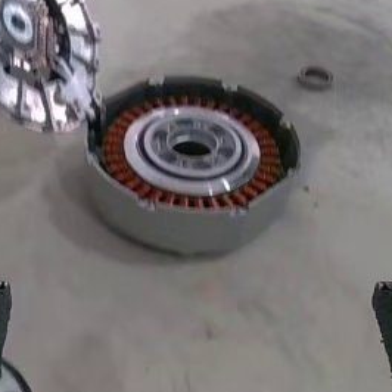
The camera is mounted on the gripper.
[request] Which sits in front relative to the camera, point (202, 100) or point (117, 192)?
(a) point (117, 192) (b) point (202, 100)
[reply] (a) point (117, 192)
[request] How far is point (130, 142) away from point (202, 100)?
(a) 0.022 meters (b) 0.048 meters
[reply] (b) 0.048 meters
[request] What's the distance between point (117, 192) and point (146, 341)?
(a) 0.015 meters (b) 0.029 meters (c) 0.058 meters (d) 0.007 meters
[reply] (c) 0.058 meters
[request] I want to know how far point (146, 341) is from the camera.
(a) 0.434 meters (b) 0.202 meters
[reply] (b) 0.202 meters
